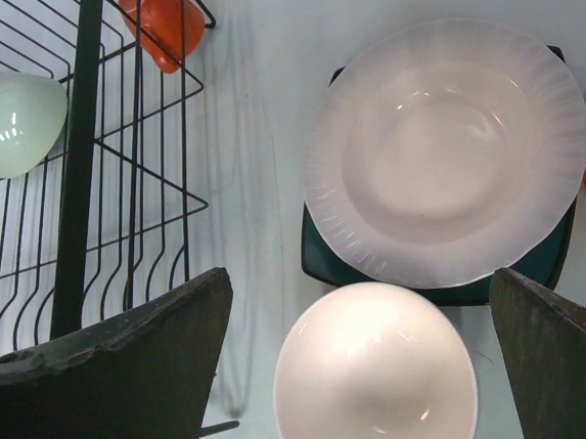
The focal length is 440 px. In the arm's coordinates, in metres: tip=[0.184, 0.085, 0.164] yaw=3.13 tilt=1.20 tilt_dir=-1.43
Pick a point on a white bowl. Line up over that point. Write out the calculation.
White bowl: at (376, 392)
Where the gripper would land: (428, 308)
Gap right in the image ≈ -0.051 m
Gap up in the image ≈ -0.048 m
Image right, in the arm's axes = (cos(yaw), sin(yaw)) = (cos(3.13), sin(3.13)) = (-1.000, 0.012)
Image up, in the arm's axes = (-sin(yaw), cos(yaw)) = (-0.012, -1.000)
Move = gap right × image right + gap up × image up = -0.051 × (-1.000, 0.012) + (-0.048) × (-0.012, -1.000) = (0.052, 0.047) m
Goal = tip + move = (0.184, 0.085) + (0.052, 0.047) = (0.236, 0.132) m
Distance to move = √(0.052² + 0.047²) = 0.070 m
Already lined up (within 0.02 m)? 0.070 ≥ 0.02, so no
